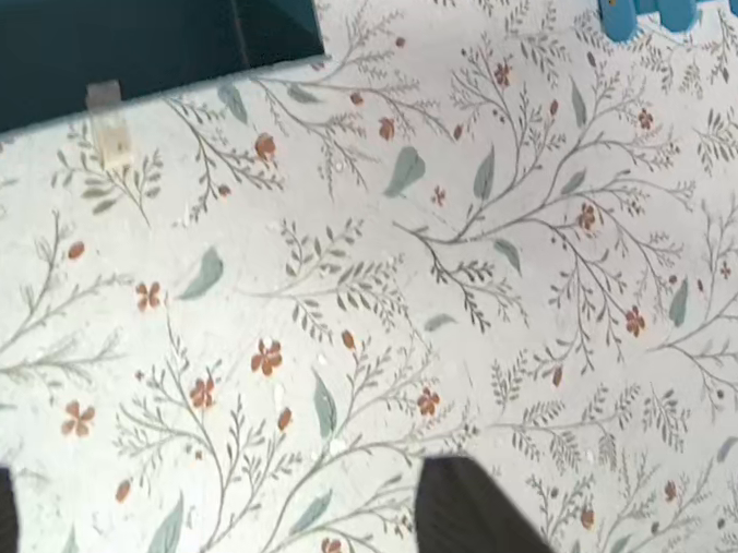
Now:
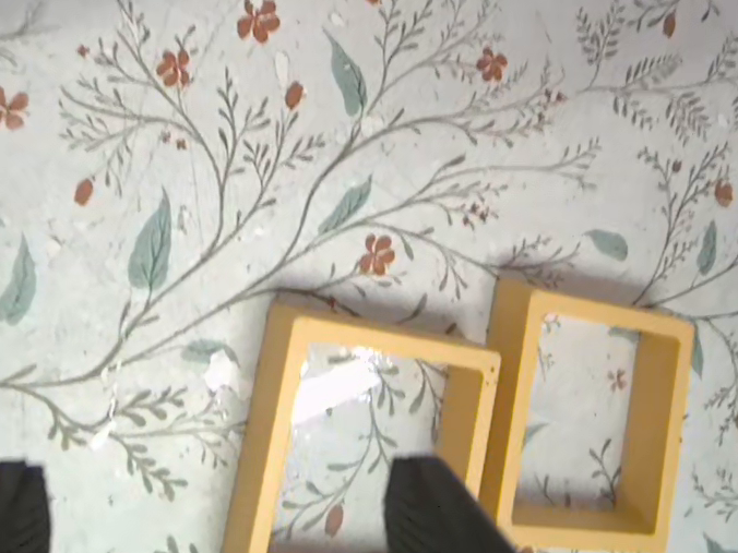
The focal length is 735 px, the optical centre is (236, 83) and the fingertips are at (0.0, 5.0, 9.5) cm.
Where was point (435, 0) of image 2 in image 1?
[393, 348]
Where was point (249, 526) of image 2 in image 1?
out of view
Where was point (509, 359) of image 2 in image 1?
out of view
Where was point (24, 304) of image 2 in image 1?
out of view
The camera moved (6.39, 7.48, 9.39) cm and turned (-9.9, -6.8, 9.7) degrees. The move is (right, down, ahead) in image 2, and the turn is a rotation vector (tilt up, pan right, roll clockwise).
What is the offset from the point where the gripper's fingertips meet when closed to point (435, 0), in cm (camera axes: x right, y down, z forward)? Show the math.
Same point in image 1: (393, 348)
Lens distortion: small, but non-square pixels can throw off triangulation
Estimated depth ≈ 28.9 cm
Right of the camera ≈ 7.8 cm
Down from the camera ≈ -3.1 cm
From the fingertips = (right, down, depth) - fingertips = (7.8, -3.1, 28.9) - (0.0, 5.0, 9.5) = (7.8, -8.1, 19.4) cm
Between the fingers? no
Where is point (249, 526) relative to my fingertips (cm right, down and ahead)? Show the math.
Same point in image 1: out of view, so can't triangulate
Estimated depth ≈ 24.2 cm
Right of the camera ≈ 0.5 cm
Down from the camera ≈ 13.7 cm
From the fingertips = (right, down, depth) - fingertips = (0.5, 13.7, 24.2) - (0.0, 5.0, 9.5) = (0.5, 8.7, 14.7) cm
Between the fingers? no
